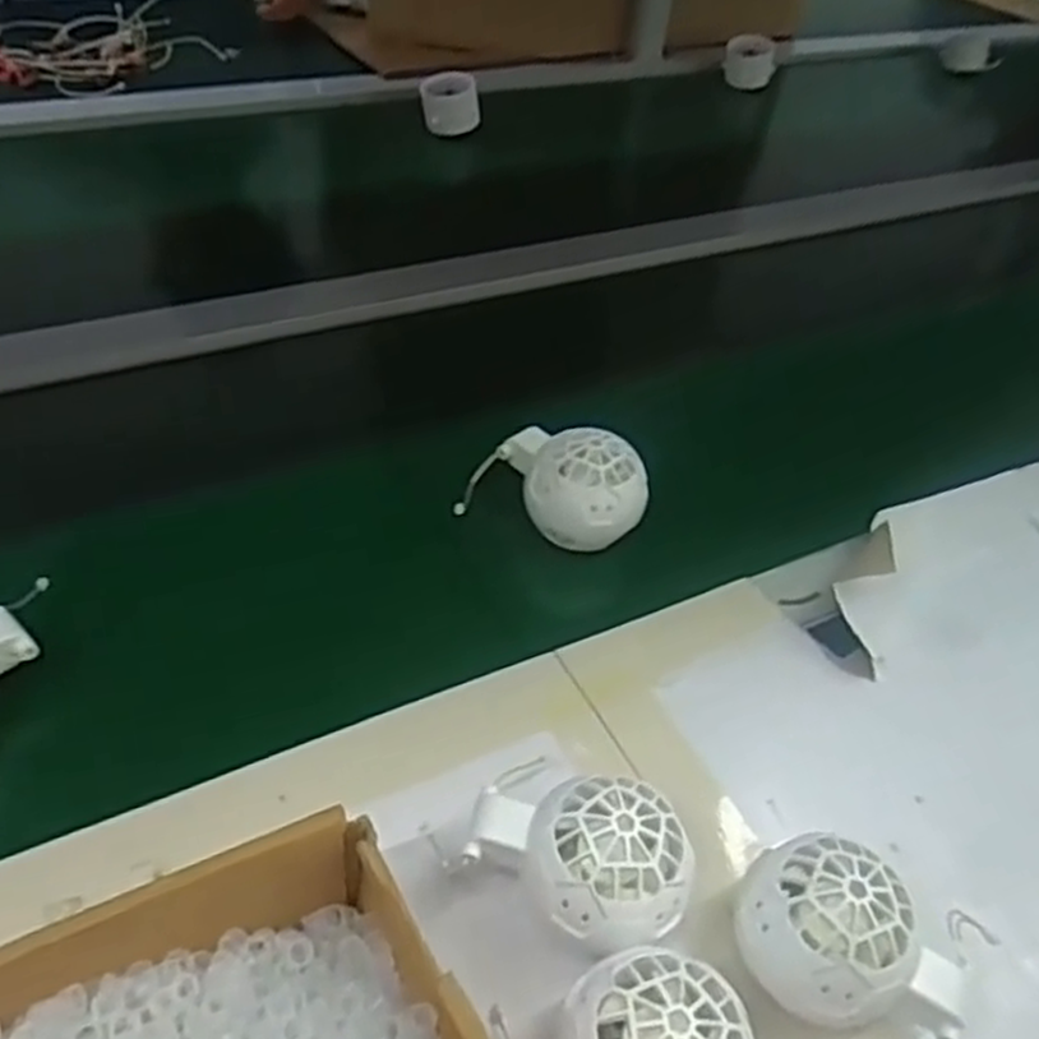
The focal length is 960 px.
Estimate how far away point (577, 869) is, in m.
0.33
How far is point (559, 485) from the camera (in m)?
0.48
